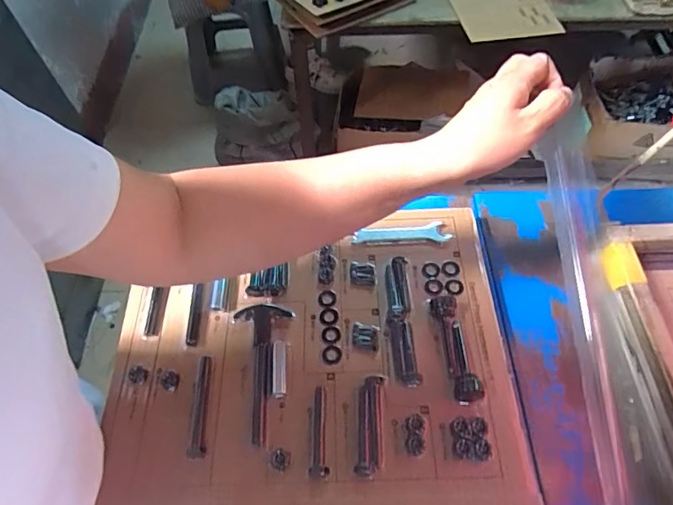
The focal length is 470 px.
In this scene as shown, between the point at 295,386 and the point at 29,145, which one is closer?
the point at 29,145

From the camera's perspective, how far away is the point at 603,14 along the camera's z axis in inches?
50.03

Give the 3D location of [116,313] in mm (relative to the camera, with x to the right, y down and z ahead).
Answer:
(-748, 208, 1607)

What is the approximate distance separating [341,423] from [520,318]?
22.8 centimetres

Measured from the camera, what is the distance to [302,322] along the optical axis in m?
0.495

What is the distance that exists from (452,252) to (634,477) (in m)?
0.268

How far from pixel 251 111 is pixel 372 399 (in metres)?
1.437

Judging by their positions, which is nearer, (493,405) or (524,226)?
(493,405)

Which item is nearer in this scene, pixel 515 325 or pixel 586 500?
pixel 586 500

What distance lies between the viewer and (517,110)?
0.363 meters

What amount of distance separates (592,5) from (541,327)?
117.3cm

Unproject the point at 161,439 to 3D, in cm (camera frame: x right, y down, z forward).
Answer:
(-16.2, 17.3, 43.7)

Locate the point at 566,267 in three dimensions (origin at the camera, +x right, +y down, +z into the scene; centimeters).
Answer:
(26.3, 1.7, 54.1)

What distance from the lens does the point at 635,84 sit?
1962 mm

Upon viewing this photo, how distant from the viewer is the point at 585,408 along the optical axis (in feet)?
1.516

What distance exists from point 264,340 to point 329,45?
222.4 cm

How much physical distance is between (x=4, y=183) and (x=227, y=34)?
2464 millimetres

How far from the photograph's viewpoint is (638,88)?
1.945 metres

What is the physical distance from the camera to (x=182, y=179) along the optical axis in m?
0.389

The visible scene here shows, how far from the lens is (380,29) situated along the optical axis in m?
1.219

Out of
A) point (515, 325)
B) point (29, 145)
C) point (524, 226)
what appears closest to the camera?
point (29, 145)

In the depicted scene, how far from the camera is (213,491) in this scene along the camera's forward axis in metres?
0.410

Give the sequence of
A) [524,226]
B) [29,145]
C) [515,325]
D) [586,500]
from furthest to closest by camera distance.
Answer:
[524,226] → [515,325] → [586,500] → [29,145]
